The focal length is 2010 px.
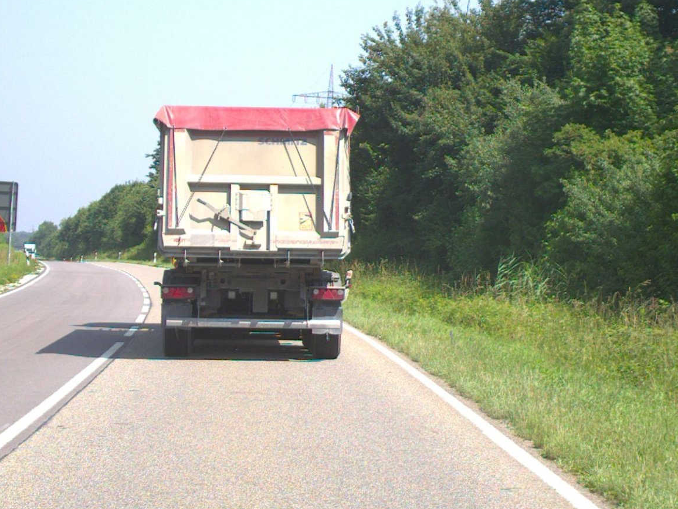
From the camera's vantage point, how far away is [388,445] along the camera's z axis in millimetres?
15678

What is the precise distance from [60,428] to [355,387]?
20.2ft

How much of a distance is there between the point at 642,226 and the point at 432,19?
98.6ft

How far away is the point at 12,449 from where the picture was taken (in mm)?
14947

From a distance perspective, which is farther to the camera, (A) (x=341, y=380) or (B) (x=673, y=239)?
(B) (x=673, y=239)

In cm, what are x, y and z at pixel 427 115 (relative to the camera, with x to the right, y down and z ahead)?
(274, -429, 6250)

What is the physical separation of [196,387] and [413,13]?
154 ft

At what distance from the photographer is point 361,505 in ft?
39.6

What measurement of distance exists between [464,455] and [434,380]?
8333 millimetres

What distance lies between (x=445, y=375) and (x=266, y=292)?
9.96ft

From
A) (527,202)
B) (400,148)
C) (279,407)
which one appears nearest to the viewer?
(279,407)

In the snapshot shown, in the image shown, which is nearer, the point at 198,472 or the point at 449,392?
the point at 198,472

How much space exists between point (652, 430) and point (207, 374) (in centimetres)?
816

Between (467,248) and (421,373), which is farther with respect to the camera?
(467,248)

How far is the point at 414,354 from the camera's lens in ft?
93.9

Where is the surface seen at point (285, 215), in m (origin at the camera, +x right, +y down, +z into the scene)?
(-0.68, -0.50, 25.74)

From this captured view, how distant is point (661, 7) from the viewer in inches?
1962

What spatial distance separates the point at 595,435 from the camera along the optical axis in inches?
609

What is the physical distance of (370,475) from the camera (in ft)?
44.8

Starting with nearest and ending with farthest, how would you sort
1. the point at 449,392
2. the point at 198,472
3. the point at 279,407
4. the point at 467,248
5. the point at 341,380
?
the point at 198,472
the point at 279,407
the point at 449,392
the point at 341,380
the point at 467,248

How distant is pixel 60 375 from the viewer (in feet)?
75.6

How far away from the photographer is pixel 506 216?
169ft

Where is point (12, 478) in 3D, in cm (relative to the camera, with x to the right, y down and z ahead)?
(-214, 146, 1310)
